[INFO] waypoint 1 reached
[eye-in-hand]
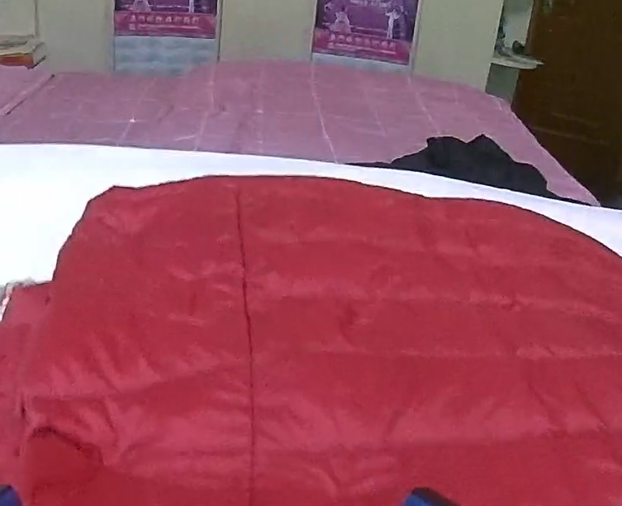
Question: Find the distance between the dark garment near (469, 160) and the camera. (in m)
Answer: 1.15m

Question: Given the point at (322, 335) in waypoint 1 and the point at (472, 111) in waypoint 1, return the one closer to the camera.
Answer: The point at (322, 335) in waypoint 1

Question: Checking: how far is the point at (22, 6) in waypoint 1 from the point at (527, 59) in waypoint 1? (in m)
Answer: 2.09m

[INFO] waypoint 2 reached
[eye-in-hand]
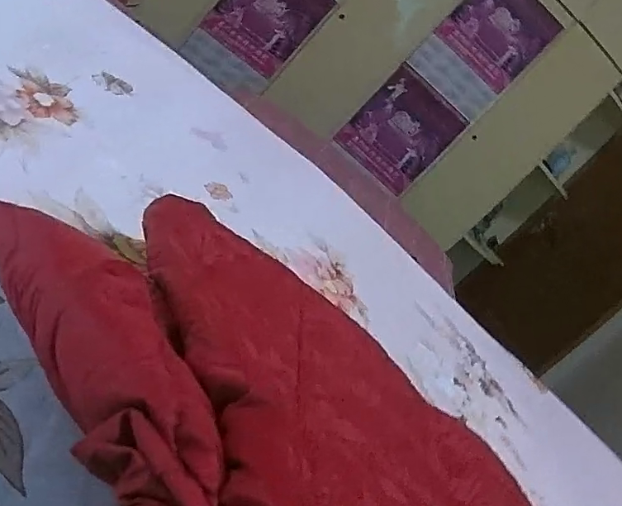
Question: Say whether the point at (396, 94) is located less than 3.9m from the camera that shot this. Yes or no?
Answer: Yes

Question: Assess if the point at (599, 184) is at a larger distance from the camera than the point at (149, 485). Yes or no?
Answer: Yes

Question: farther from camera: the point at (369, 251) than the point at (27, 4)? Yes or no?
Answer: Yes

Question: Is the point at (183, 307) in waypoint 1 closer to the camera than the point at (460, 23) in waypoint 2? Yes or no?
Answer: Yes

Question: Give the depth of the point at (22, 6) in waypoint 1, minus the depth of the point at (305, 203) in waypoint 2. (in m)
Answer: 1.36m

